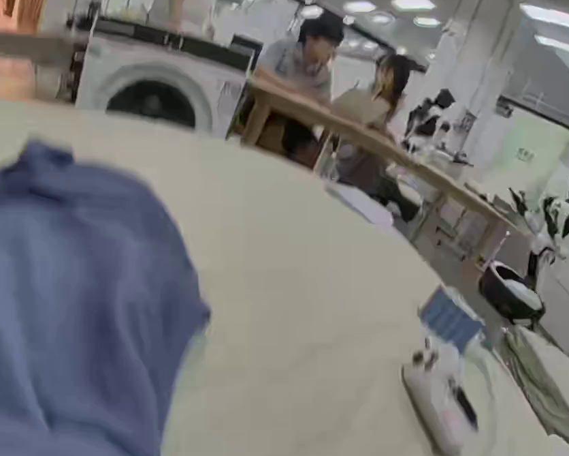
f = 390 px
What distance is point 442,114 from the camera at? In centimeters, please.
approx. 403.0 cm

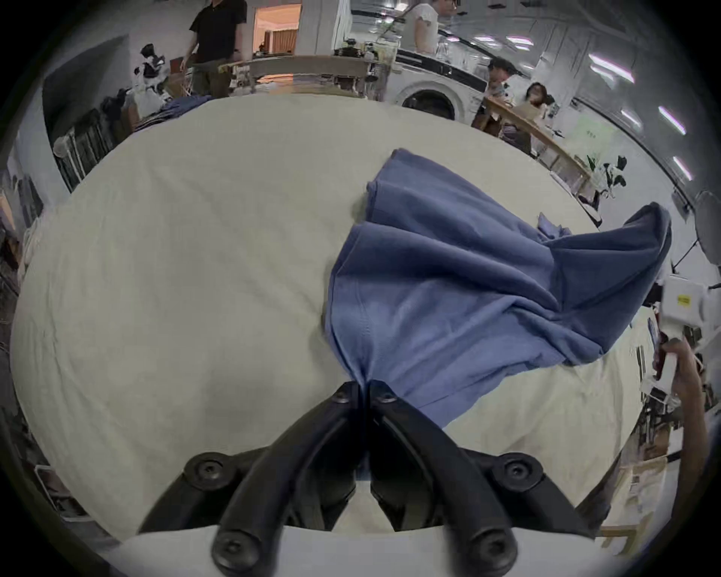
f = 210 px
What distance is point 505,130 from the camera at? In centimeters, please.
approx. 160.6 cm

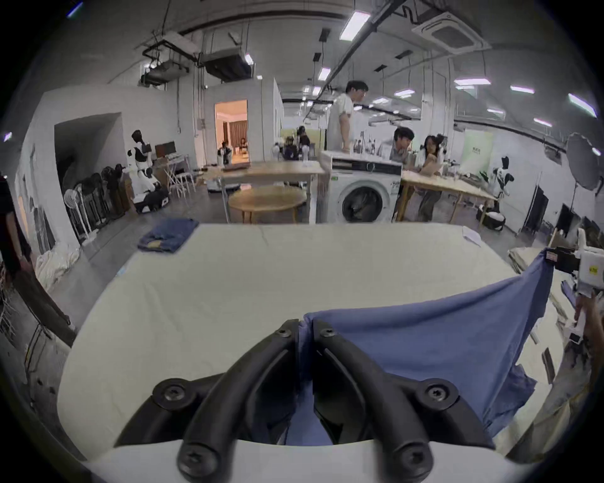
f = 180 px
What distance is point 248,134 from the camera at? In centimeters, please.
approx. 494.0 cm

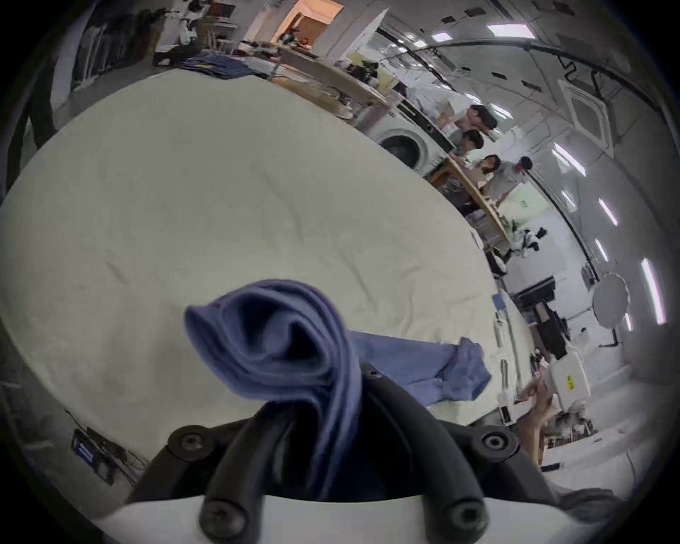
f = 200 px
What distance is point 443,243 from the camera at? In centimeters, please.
approx. 66.5 cm

